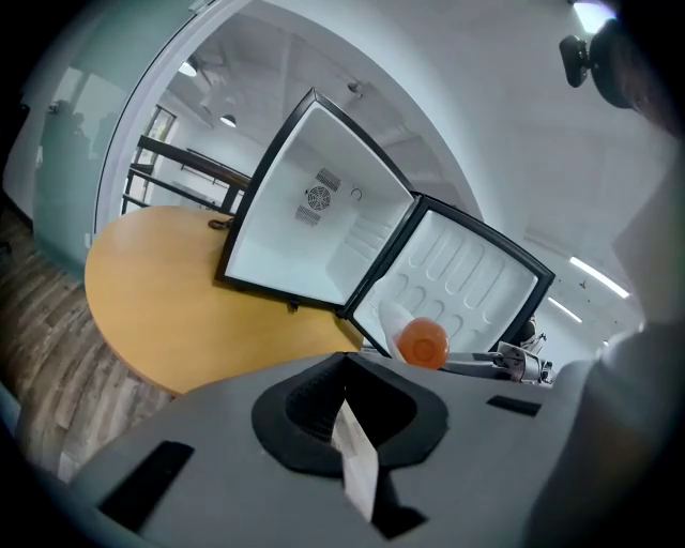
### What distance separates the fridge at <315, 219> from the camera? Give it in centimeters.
56.7 centimeters.

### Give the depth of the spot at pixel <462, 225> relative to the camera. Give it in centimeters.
35.9 centimeters.

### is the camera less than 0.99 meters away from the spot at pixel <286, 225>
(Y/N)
Y.

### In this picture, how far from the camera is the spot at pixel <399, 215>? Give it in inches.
18.5 inches.

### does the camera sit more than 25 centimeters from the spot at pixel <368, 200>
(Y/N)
Y.

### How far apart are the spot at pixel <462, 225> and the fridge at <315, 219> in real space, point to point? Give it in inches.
18.5 inches.

